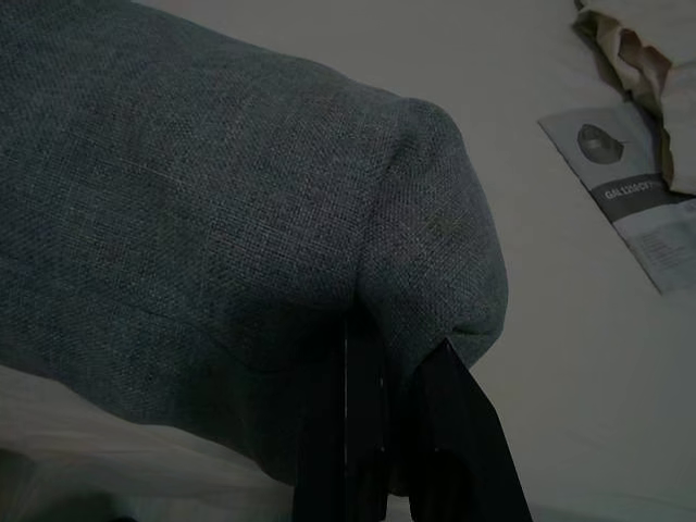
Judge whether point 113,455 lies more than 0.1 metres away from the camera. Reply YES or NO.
YES
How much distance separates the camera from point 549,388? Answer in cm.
approx. 32.9 centimetres
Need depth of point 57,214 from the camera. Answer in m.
approx. 0.092 metres
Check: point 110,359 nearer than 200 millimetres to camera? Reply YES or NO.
YES
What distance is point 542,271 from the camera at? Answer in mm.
approx. 378 millimetres
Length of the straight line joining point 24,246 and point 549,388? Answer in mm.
approx. 339 millimetres
